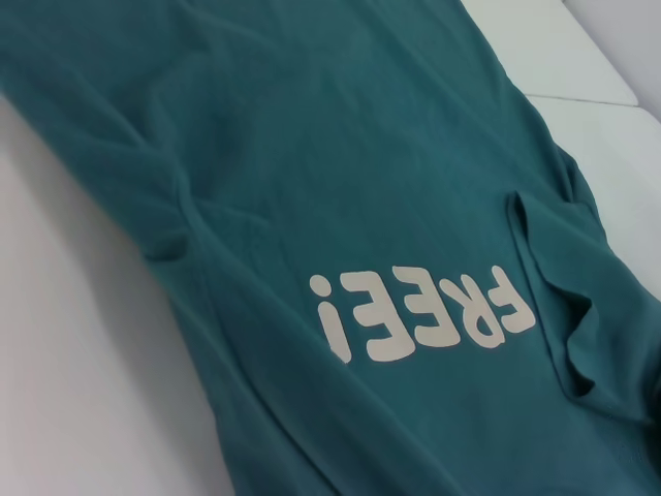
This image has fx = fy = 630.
1. Which is closer to where the photo was taken from, the spot at (81, 368) or the spot at (422, 347)?
spot at (81, 368)
2. Find the depth of the shirt at (310, 155). Measure in inches. Digits only.
15.3
3. Would the spot at (117, 166) be more than 30 inches from the camera in this shot? Return a boolean.
false
4. What distance is the spot at (574, 100) from the camera at in inches? Digits only.
27.0
